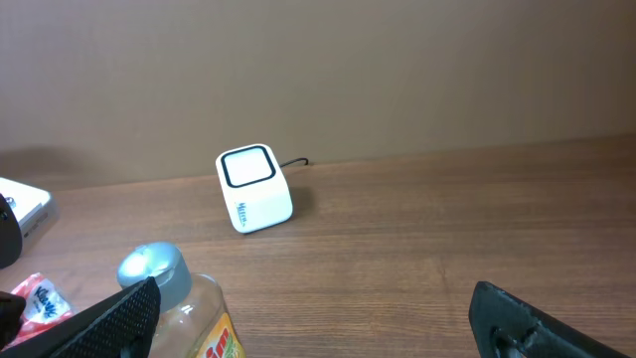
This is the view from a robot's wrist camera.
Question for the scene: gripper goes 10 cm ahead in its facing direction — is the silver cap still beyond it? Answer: Nope.
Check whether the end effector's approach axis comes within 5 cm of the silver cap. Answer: Nope.
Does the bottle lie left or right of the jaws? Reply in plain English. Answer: In the photo, the bottle is found to the left of the gripper.
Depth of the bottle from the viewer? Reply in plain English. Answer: The z-distance from the camera to the bottle is 16.9 cm.
